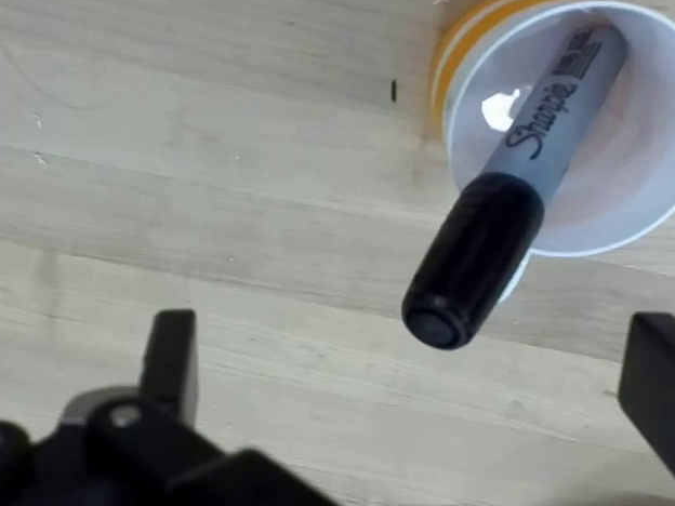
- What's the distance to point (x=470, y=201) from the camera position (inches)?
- 8.5in.
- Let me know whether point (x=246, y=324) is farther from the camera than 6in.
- Yes.
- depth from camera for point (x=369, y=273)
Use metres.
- 0.333m.
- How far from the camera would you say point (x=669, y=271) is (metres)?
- 0.335m.
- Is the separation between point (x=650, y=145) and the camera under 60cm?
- Yes.
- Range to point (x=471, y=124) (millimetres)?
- 241mm.
